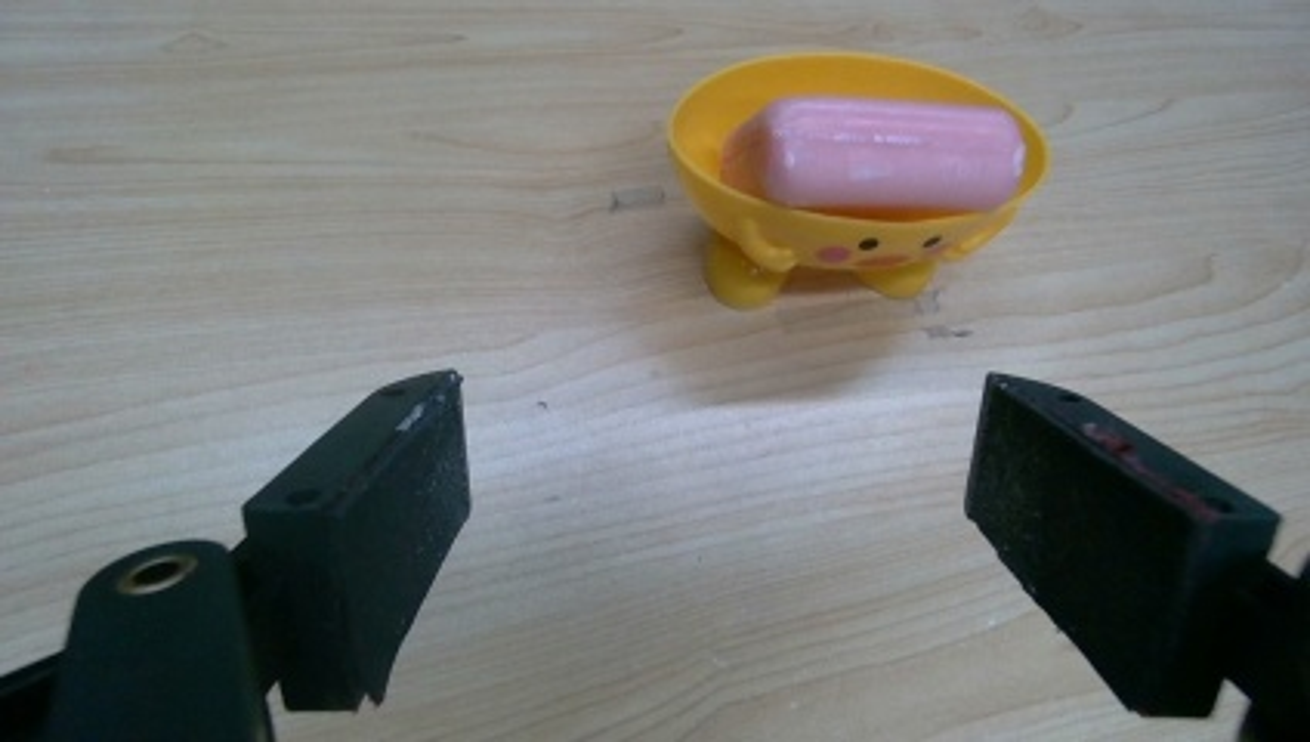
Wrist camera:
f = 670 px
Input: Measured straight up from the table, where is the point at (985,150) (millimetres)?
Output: 74 mm.
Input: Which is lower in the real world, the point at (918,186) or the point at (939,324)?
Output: The point at (939,324).
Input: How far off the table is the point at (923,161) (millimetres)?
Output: 72 mm.
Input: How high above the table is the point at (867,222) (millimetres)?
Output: 57 mm.
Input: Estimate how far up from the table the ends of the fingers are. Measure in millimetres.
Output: 91 mm.
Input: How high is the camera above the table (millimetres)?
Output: 191 mm.
